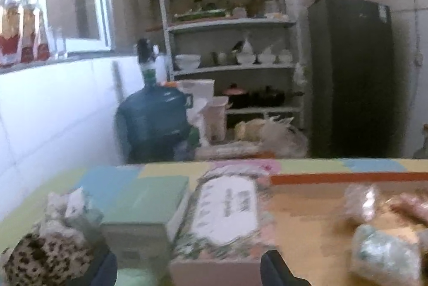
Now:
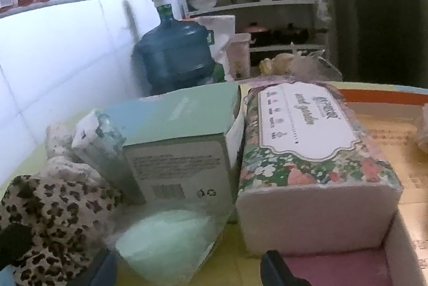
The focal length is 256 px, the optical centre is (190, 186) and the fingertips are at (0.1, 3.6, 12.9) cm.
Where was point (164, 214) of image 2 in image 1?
[125, 271]
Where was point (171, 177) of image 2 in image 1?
[132, 246]
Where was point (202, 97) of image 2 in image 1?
[157, 189]
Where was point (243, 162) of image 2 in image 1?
[177, 241]
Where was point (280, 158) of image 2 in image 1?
[197, 242]
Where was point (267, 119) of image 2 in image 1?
[199, 211]
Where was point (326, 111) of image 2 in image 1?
[241, 205]
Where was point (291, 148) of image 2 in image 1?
[207, 235]
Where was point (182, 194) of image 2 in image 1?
[139, 257]
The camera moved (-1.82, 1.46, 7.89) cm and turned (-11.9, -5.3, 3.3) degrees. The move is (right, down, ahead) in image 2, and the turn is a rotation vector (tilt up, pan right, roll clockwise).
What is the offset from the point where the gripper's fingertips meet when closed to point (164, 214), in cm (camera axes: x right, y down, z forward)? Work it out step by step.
Match in image 1: (125, 271)
Lens distortion: small
Without the rotation = (125, 271) rotated by (11.9, 5.3, -3.3) degrees = (155, 217)
Parallax in x = 155 - 164 = -9 px, too small to triangulate
Estimated depth ≈ 14.2 cm
Right of the camera = (x - centre x) * depth / focal length = (164 - 190) * 14.2 / 256 = -1.4 cm
Down from the camera = (y - centre y) * depth / focal length = (214 - 186) * 14.2 / 256 = 1.6 cm
Offset = (right, down, depth) - fingertips = (-1.4, 1.6, 14.2) - (0.1, 3.6, 12.9) = (-1.5, -2.0, 1.3) cm
Would closing now pinch that exact spot? no
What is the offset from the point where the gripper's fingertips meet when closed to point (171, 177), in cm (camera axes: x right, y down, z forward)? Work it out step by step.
Match in image 1: (132, 246)
Lens distortion: too large to triangulate
Estimated depth ≈ 15.3 cm
Right of the camera = (x - centre x) * depth / focal length = (171 - 190) * 15.3 / 256 = -1.1 cm
Down from the camera = (y - centre y) * depth / focal length = (177 - 186) * 15.3 / 256 = -0.5 cm
Offset = (right, down, depth) - fingertips = (-1.1, -0.5, 15.3) - (0.1, 3.6, 12.9) = (-1.2, -4.1, 2.4) cm
Would closing now pinch that exact spot? no
